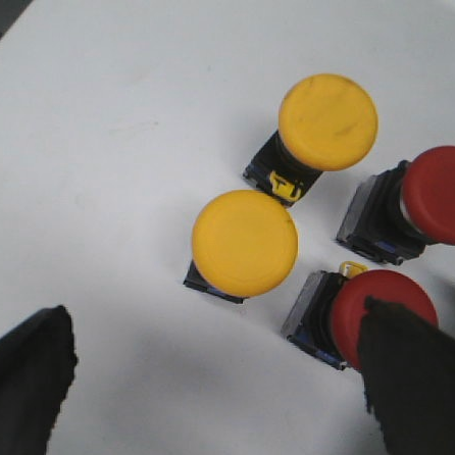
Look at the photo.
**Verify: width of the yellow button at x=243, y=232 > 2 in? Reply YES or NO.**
NO

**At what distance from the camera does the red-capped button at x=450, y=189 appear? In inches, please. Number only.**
7.5

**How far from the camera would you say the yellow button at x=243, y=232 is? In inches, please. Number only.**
6.9

